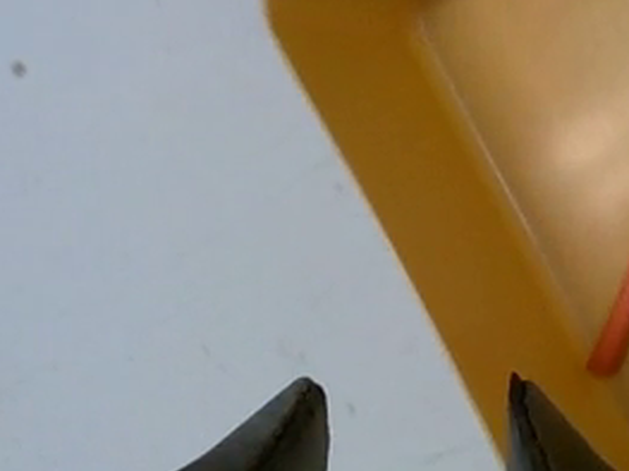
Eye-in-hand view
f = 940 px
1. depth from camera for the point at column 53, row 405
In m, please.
0.382 metres.
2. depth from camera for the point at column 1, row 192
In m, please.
0.384 metres.
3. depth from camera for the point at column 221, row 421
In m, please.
0.328 metres.
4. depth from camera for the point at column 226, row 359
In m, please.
0.323 metres.
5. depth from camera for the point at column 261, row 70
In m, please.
0.298 metres.
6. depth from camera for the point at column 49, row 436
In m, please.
0.387 metres.
